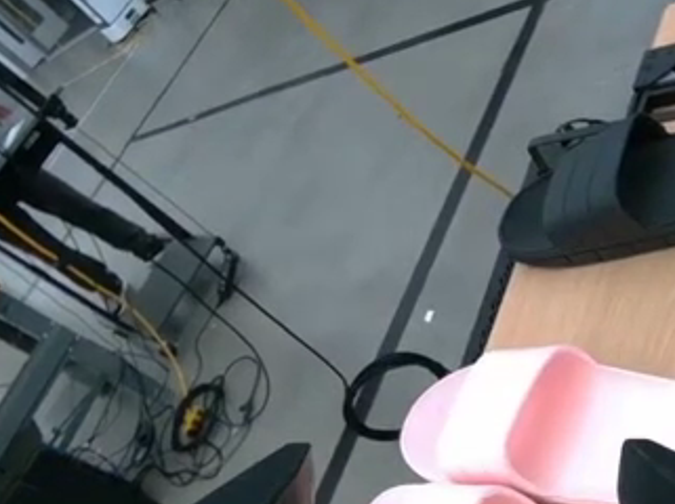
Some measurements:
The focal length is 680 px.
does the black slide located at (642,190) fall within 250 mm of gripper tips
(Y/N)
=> N.
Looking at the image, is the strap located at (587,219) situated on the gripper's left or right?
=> Right for the strap located at (587,219).
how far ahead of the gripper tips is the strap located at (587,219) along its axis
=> That'd be 383 mm.
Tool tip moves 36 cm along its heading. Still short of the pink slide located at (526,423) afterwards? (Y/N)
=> N.
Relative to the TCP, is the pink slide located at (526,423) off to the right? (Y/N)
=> Y.
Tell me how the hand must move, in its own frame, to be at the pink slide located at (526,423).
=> The gripper should go 64 mm to the right, 126 mm down and 268 mm forward.
